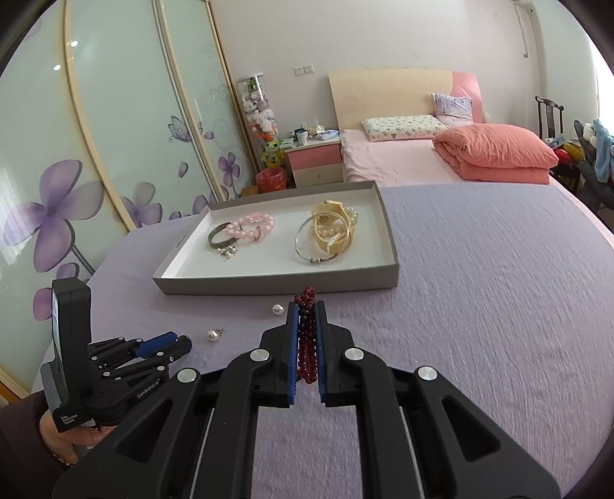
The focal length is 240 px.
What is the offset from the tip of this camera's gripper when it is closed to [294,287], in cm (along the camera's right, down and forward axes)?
(-1.4, 0.5, 12.4)

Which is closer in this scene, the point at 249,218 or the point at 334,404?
the point at 334,404

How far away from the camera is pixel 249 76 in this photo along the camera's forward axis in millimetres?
1621

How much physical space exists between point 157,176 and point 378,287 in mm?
1229

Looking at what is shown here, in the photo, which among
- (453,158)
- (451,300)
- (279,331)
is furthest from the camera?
(453,158)

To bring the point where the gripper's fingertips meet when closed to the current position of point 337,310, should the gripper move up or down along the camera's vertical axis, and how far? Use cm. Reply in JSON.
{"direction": "down", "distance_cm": 2.6}

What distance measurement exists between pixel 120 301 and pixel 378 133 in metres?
1.77

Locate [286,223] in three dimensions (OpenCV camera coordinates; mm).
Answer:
(-33, -41, 382)

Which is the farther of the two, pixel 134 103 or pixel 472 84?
pixel 472 84

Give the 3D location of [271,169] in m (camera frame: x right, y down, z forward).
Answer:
(-0.324, -0.719, 2.063)

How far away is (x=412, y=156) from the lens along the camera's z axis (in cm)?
127.2

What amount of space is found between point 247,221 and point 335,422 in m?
0.34

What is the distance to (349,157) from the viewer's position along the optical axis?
1458mm

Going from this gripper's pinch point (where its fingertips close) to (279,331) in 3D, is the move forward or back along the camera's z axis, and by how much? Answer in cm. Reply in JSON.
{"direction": "back", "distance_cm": 3.9}

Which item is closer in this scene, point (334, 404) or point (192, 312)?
point (334, 404)

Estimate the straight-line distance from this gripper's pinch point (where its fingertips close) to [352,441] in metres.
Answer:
0.11

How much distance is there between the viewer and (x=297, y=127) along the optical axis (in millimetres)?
2028

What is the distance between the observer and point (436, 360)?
166 millimetres

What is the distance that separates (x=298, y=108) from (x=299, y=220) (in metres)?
1.98

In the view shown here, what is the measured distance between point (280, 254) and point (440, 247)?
215 mm

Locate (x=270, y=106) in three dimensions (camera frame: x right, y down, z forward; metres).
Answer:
(-0.336, -1.334, 1.911)

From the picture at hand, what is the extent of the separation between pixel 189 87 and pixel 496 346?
186.2 cm

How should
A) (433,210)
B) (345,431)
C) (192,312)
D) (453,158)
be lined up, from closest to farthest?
(345,431), (192,312), (433,210), (453,158)

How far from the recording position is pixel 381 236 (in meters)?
0.30

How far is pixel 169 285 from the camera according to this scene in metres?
0.29

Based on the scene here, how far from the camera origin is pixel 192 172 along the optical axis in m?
1.31

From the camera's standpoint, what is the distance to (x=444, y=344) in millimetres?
175
